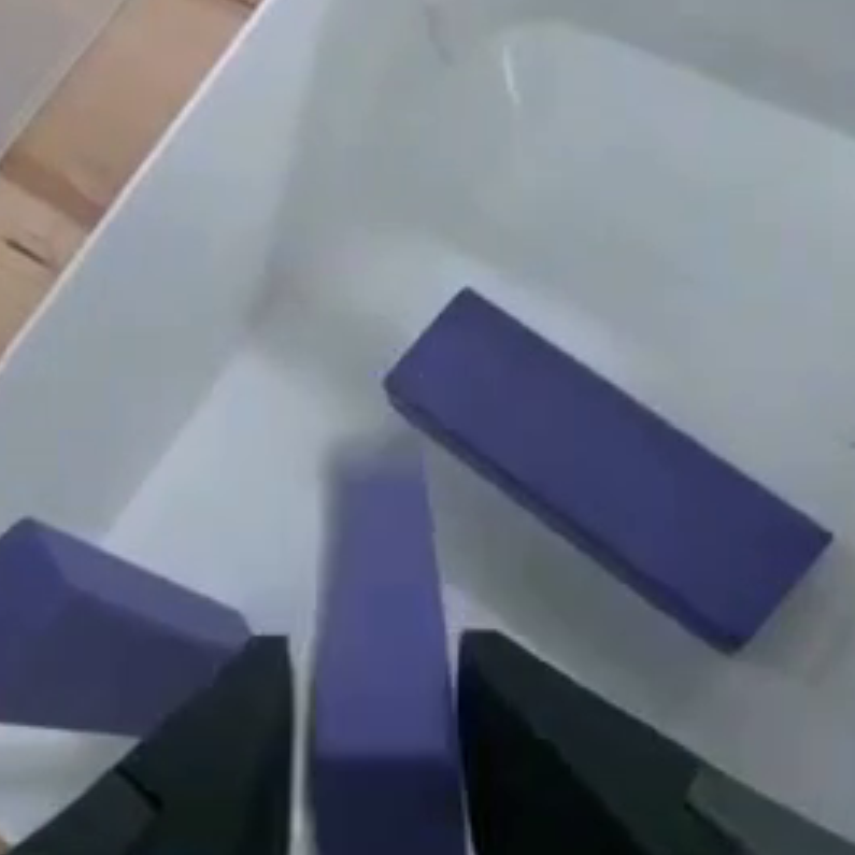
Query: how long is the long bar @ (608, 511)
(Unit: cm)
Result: 7.5 centimeters
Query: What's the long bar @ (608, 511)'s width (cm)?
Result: 2.6 centimeters
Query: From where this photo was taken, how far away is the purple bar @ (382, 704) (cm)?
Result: 10.1 centimeters
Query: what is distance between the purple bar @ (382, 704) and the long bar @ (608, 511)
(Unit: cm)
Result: 8.8 centimeters
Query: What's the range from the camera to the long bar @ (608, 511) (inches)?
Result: 6.9 inches
